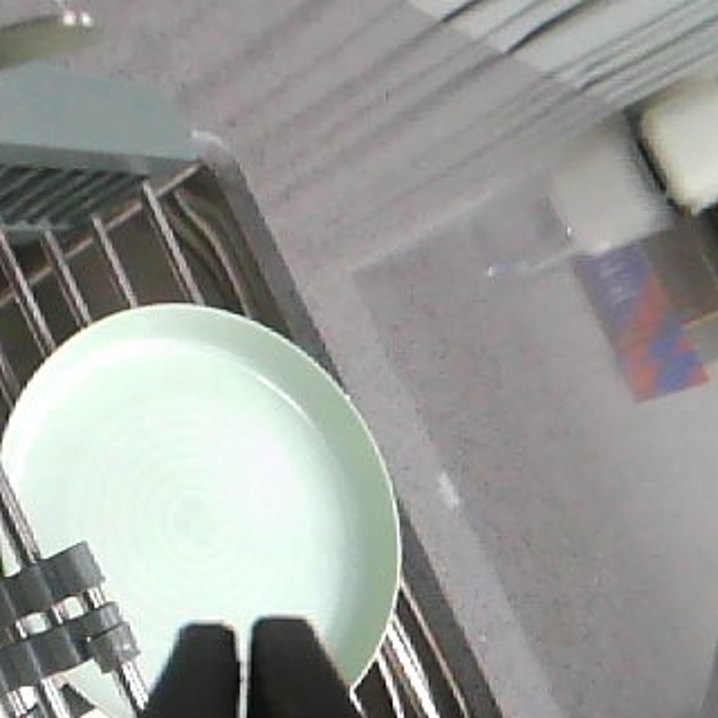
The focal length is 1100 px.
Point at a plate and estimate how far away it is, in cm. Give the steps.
Location: (178, 440)
Edges: (81, 333), (358, 677)
Apparent size = sqrt((358 - 81)**2 + (677 - 333)**2) = 442 px
Real size ~ 18.4 cm
Depth = focal length * real size / apparent size = 1100 * 18.4 / 442 = 45.8 cm
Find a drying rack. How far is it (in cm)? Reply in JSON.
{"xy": [19, 627], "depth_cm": 36.7}
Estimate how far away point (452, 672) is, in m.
0.539
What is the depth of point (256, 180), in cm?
56.8
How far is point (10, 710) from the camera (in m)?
0.381
